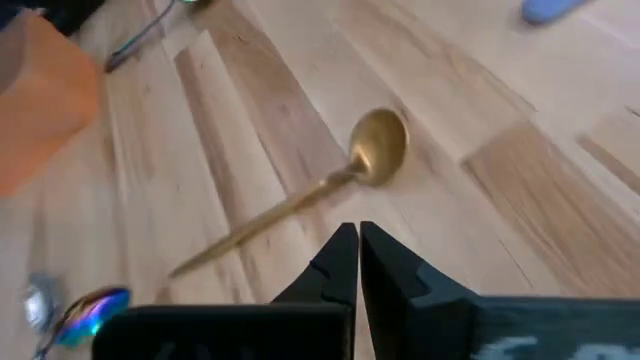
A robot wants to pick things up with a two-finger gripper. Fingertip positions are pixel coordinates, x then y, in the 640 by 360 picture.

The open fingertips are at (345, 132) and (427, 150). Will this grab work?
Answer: Yes

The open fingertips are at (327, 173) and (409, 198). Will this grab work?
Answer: No

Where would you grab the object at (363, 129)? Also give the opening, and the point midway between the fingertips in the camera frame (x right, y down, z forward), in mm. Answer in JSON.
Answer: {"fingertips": [[314, 150], [461, 152]], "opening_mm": 82, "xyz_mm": [29, -16, 176]}

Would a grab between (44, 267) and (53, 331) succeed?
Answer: No

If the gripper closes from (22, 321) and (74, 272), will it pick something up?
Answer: Yes

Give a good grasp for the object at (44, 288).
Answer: [[24, 321], [71, 275]]

